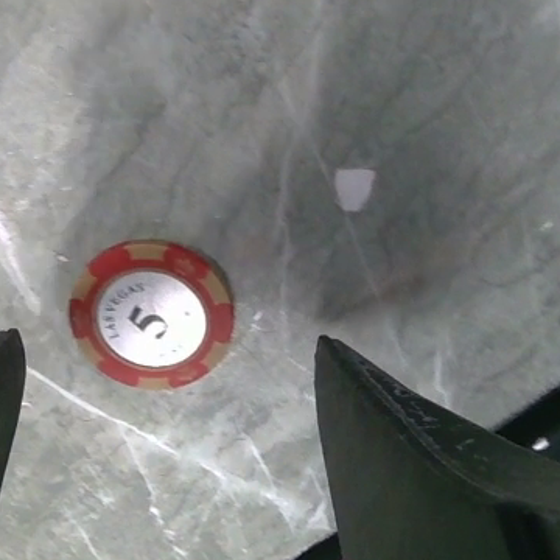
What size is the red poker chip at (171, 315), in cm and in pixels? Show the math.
Actual size ≈ 4.0 cm
Endpoints: (69, 315), (232, 315)
Size in the image = 232 − 69 = 163 px
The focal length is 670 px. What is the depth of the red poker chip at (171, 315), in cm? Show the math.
Distance from the camera = focal length × actual size / size in the image = 670 × 4.0 / 163 = 16.4 cm
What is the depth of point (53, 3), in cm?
13.6
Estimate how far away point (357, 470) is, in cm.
10.9
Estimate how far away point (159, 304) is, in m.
0.16
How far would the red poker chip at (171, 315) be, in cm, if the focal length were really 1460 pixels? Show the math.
Distance from the camera = focal length × actual size / size in the image = 1460 × 4.0 / 163 = 35.8 cm
